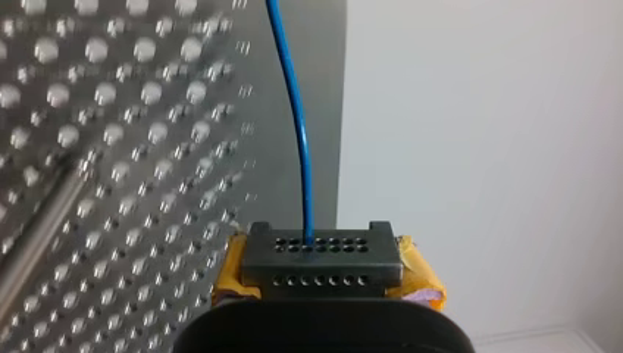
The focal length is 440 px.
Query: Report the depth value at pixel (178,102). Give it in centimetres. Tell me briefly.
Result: Approximately 21.0 cm.
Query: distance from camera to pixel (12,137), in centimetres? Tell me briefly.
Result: About 20.3 cm from the camera.
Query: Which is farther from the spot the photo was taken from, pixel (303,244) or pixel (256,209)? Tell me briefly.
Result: Pixel (256,209) is further.
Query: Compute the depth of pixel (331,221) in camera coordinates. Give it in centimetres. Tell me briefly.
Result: About 25.9 cm from the camera.
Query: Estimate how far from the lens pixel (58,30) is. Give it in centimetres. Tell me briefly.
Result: Approximately 18.7 cm.
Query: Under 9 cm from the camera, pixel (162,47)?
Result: No.
